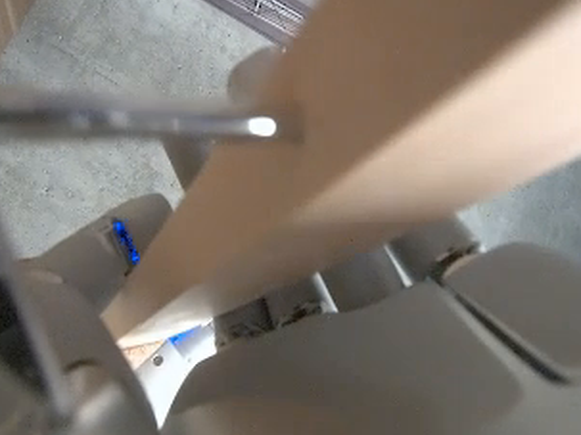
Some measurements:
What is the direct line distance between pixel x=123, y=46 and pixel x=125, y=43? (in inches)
0.3 in

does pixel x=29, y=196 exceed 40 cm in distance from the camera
yes

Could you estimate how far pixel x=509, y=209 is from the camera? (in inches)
50.5 in

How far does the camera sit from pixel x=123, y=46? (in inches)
31.9 in

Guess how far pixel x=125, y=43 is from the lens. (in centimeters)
81.1 cm

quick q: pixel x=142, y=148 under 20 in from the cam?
no

